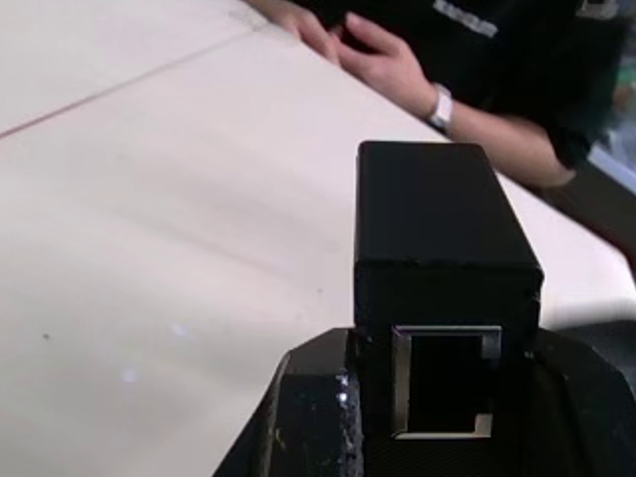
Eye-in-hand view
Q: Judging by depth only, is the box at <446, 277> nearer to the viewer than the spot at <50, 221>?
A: Yep
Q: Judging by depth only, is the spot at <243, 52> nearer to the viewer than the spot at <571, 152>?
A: Yep
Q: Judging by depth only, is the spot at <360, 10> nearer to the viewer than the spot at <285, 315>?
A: Nope
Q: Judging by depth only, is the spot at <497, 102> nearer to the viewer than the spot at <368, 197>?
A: Nope
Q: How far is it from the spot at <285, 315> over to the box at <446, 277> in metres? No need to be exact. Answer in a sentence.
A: The real-world distance between the spot at <285, 315> and the box at <446, 277> is approximately 0.25 metres.
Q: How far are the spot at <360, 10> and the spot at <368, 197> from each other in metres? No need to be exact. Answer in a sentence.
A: The estimated distance from the spot at <368, 197> to the spot at <360, 10> is 0.79 metres.
